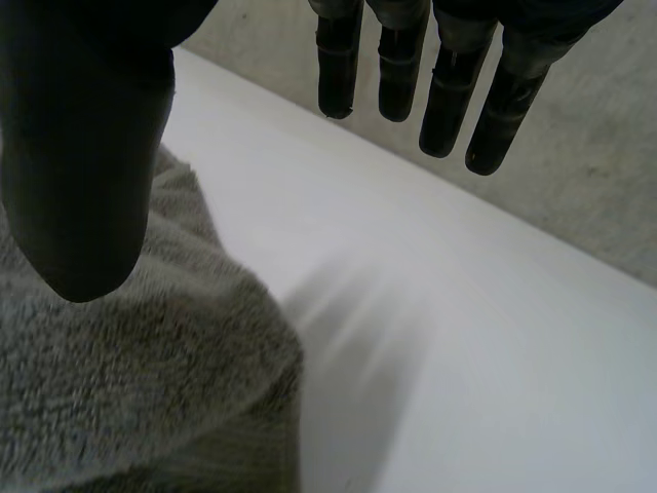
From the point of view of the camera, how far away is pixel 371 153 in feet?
2.091

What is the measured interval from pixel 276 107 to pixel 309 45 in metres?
0.120

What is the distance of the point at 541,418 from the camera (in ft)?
1.100

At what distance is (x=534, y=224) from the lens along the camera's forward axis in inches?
24.46

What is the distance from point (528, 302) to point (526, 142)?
26.1cm

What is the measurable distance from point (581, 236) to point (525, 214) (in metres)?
0.085

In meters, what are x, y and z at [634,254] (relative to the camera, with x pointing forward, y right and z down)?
(0.580, 0.449, 0.016)

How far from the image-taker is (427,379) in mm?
327

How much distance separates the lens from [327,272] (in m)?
0.383

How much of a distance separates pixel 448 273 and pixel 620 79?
35.6 centimetres

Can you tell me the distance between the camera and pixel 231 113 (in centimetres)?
59.3

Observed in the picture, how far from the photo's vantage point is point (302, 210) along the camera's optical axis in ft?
1.471

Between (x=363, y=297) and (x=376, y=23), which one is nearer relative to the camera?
(x=363, y=297)

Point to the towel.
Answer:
(124, 390)

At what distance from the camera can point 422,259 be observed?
453mm

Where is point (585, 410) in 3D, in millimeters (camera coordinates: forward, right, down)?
(358, 233, 149)
